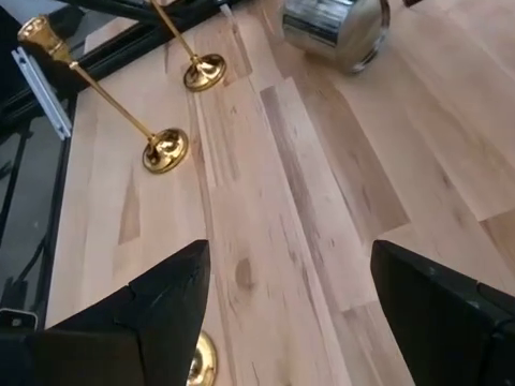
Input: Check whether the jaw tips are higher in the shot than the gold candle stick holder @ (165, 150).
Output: no
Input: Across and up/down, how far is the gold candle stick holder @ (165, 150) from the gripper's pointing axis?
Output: 0.135 metres to the left, then 0.048 metres down
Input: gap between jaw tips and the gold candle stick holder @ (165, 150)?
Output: 0.360 metres
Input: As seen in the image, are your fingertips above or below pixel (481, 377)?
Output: above
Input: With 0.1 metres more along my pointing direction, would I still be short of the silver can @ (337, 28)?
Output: yes
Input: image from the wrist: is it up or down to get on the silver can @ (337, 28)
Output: up
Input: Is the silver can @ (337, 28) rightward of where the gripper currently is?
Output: yes
